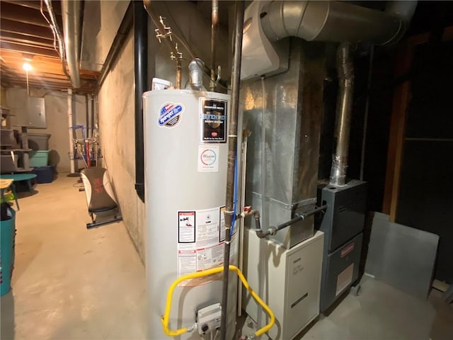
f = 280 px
### Which is nearer to us in this shot, the metal vent pipe near x=343, y=114 or the white warning sticker near x=199, y=241? Answer in a sentence.
Measured from the camera, the closer of the metal vent pipe near x=343, y=114 and the white warning sticker near x=199, y=241 is the white warning sticker.

### If I drew a straight line from the metal vent pipe near x=343, y=114 to the black pipe near x=117, y=44, how long would it be? Roughly is fine. Answer in a sentence.
The metal vent pipe near x=343, y=114 and the black pipe near x=117, y=44 sit about 2.3 metres from each other.

### Please compute the straight-line distance between pixel x=319, y=3 and the white warning sticker near x=199, y=241. Roughly is fine. Answer in a sentence.
The direct distance between pixel x=319, y=3 and the white warning sticker near x=199, y=241 works out to 1.4 metres.

### Between pixel x=418, y=193 and pixel x=369, y=168, how far is it? Roughly is fine. Answer in a sentence.
The segment joining pixel x=369, y=168 and pixel x=418, y=193 has a length of 0.4 metres.

### camera to the black pipe near x=117, y=44 distance pls
Roughly is fine. Answer in a sentence.
From the viewpoint of this photo, the black pipe near x=117, y=44 is 2.8 metres away.

### For this image, determine the depth of pixel x=306, y=52. Roughly is fine. Answer in a sentence.
The camera sees pixel x=306, y=52 at a depth of 1.7 metres.

### which of pixel x=369, y=168 and pixel x=319, y=3 does the camera see from farther away
Answer in a sentence.
Looking at pixel x=369, y=168 and pixel x=319, y=3, the one further back is pixel x=369, y=168.

### Give me the range from the camera to pixel x=418, y=193. Roughly is fine. Answer in a sentence.
The scene depth at pixel x=418, y=193 is 2.3 metres.

